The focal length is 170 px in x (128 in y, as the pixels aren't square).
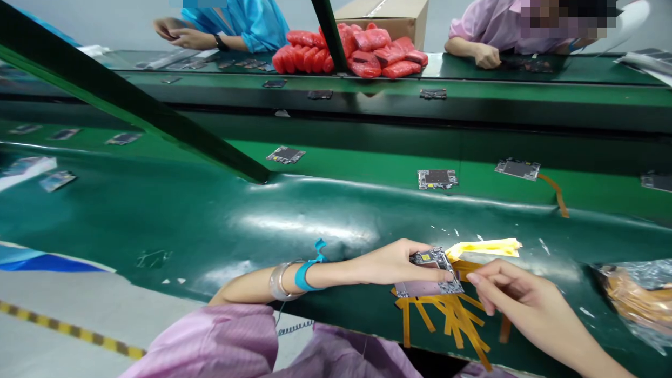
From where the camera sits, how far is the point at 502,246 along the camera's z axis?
234 millimetres

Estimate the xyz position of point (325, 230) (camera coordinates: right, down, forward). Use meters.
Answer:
(-0.017, 0.117, 0.382)

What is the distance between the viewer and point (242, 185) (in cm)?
52.9

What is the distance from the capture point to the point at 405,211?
0.33 meters

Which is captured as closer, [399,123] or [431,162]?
[431,162]

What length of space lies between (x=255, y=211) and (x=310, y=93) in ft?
2.02

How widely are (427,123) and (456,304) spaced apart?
1.908ft

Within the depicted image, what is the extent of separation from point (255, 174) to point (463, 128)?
1.911 feet

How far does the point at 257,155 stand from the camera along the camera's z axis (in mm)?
589

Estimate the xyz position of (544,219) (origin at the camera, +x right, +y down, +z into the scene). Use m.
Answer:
(0.403, 0.081, 0.226)

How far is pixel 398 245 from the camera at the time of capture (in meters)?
0.22

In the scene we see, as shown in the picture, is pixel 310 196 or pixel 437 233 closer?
pixel 437 233

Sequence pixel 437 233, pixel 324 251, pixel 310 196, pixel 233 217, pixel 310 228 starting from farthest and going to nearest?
pixel 233 217
pixel 310 196
pixel 310 228
pixel 324 251
pixel 437 233

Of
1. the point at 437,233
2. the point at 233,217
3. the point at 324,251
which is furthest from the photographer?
the point at 233,217

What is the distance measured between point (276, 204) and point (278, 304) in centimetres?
25.4

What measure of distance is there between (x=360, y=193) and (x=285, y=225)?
187 millimetres

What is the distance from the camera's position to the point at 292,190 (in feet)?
1.52

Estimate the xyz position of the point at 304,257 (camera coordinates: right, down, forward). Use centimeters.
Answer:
(-5.7, 18.4, 37.6)

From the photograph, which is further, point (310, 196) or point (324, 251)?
point (310, 196)

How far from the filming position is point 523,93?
1.421ft

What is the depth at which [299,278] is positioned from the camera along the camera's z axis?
0.25 metres

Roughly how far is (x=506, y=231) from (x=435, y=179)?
0.20 meters

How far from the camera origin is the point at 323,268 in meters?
0.24
